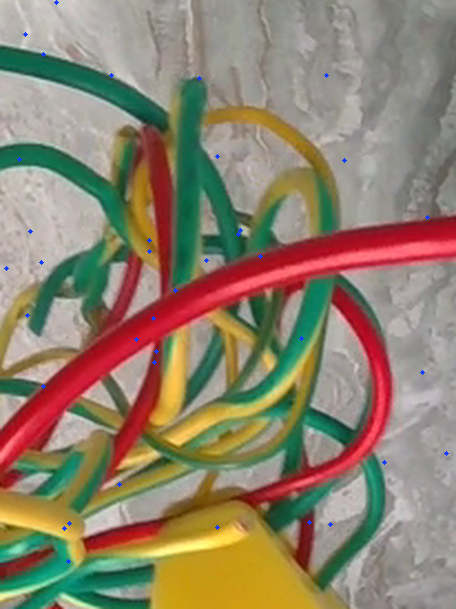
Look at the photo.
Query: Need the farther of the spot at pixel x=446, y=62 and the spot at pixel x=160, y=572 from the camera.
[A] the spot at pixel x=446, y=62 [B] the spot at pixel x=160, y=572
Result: [A] the spot at pixel x=446, y=62
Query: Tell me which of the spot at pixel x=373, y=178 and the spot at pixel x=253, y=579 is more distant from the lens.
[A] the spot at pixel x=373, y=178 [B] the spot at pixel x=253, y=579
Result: [A] the spot at pixel x=373, y=178
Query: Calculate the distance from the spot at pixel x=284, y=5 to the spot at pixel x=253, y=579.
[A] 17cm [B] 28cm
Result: [A] 17cm
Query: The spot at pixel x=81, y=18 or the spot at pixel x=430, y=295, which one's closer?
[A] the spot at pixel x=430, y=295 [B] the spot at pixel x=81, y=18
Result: [B] the spot at pixel x=81, y=18
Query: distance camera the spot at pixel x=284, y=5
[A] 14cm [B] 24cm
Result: [B] 24cm
